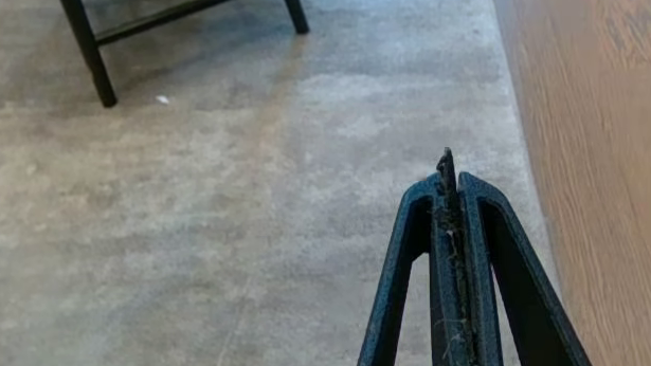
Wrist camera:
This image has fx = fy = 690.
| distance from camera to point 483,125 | 1.15m |
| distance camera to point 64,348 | 0.98m |
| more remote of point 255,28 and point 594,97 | point 255,28 |
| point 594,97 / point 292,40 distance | 0.59m |
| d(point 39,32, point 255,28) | 0.47m |
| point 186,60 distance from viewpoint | 1.39m |
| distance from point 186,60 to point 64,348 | 0.63m |
